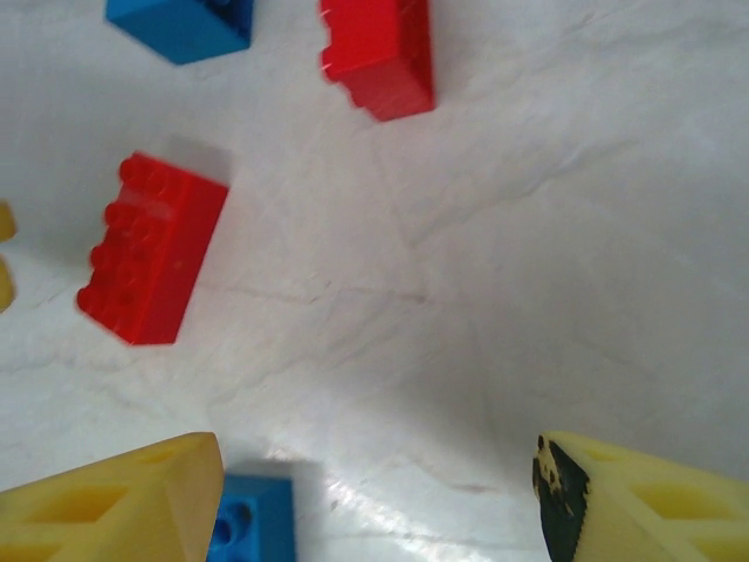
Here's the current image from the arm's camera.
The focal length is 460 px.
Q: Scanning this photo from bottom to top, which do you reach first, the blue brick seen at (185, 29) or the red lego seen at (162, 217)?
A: the red lego
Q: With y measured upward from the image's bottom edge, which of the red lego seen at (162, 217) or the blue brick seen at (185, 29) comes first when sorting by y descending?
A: the blue brick
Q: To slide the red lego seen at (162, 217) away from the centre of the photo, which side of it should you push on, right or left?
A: right
